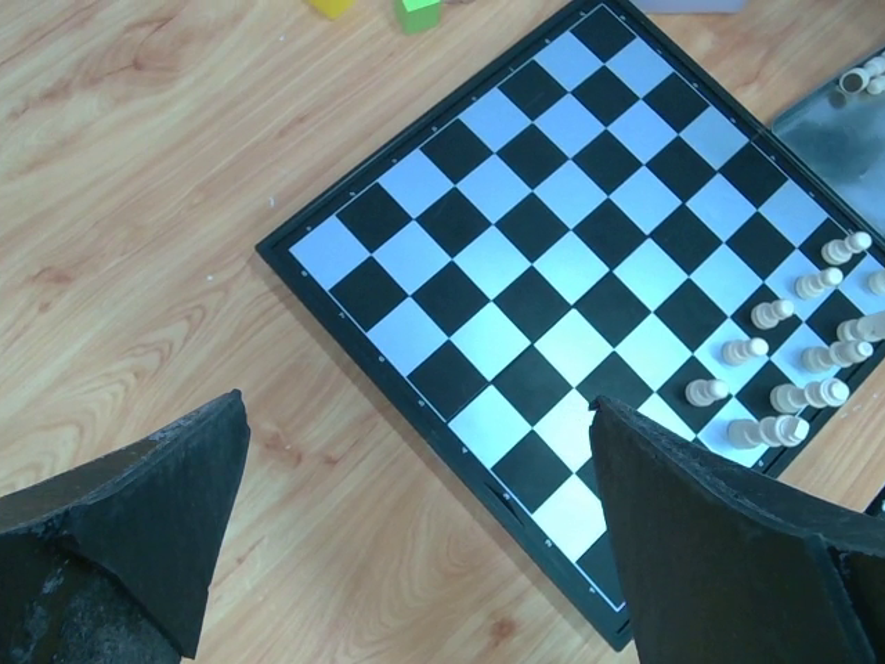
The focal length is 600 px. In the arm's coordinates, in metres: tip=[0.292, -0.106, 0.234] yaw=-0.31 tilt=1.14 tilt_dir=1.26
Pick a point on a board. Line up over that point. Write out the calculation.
Board: at (533, 263)
Where the gripper would land: (411, 457)
Gap right in the picture ≈ 0.074 m
Gap up in the picture ≈ 0.120 m
Picture right, in the arm's axes = (cos(yaw), sin(yaw)) = (cos(-0.31), sin(-0.31)) = (0.952, -0.305)
Picture up, in the arm's axes = (-sin(yaw), cos(yaw)) = (0.305, 0.952)
Move = gap right × picture right + gap up × picture up = 0.074 × (0.952, -0.305) + 0.120 × (0.305, 0.952) = (0.107, 0.092) m
Target = tip + move = (0.292, -0.106) + (0.107, 0.092) = (0.399, -0.014) m
Length of the move = √(0.107² + 0.092²) = 0.141 m
Lined up to begin with (within 0.02 m)? 0.141 ≥ 0.02, so no
